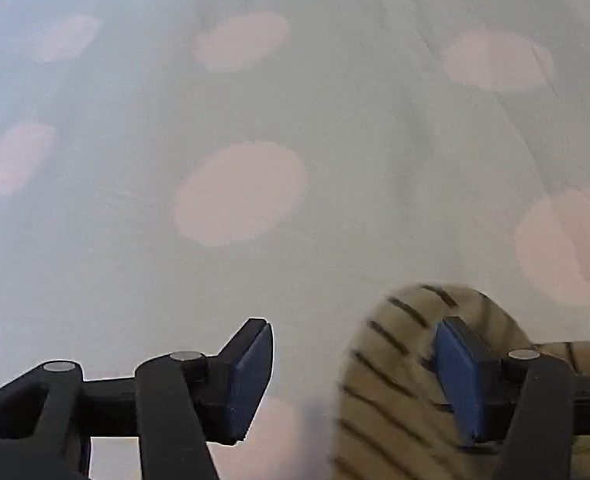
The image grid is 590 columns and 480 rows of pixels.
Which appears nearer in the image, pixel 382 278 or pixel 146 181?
pixel 382 278

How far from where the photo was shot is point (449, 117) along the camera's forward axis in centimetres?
30.1

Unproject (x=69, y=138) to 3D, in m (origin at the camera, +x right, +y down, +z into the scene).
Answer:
(-0.148, -0.063, 0.349)

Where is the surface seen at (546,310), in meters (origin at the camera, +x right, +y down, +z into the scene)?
(0.104, 0.031, 0.223)

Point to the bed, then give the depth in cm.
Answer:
(276,25), 38.4 cm

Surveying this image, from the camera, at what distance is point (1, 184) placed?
0.335 m

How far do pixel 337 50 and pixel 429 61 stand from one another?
0.200 feet

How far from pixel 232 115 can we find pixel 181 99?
0.138 feet

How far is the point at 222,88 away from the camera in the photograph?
350 millimetres

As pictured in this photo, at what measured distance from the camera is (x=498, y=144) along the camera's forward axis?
283 millimetres

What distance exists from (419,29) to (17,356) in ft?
1.016

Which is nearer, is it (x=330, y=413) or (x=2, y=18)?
(x=330, y=413)

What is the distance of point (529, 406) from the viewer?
0.080 m

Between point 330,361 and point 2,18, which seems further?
point 2,18

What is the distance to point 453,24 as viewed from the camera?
0.353 meters

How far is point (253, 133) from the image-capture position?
0.318 metres

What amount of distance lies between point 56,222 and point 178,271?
0.296ft

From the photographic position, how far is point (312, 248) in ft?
0.867
